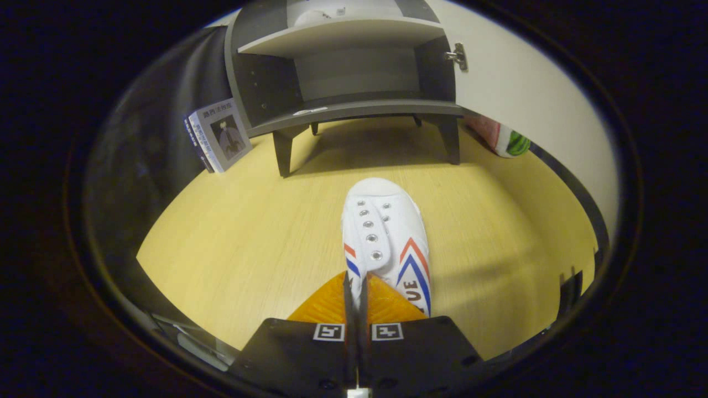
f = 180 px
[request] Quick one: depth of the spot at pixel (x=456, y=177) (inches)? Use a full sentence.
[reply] From the lens, the spot at pixel (x=456, y=177) is about 10.8 in away.
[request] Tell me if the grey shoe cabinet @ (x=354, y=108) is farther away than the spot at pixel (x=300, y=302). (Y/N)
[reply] Y
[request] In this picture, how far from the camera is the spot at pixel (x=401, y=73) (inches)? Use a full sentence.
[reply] The spot at pixel (x=401, y=73) lies at roughly 14.6 in from the camera.
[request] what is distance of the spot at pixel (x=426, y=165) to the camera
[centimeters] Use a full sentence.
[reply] Seen from the camera, the spot at pixel (x=426, y=165) lies at a depth of 30.9 cm.
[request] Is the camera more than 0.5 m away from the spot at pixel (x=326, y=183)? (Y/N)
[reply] N
